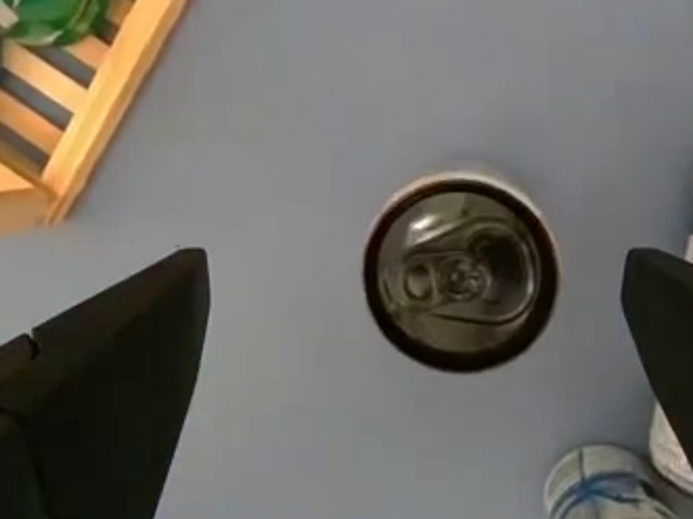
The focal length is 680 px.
| gripper aim correction toward the silver can located at (601, 488) | 9.7 cm to the right, 17.6 cm down |
| the silver can located at (601, 488) approach depth from the fingertips | 12.9 cm |
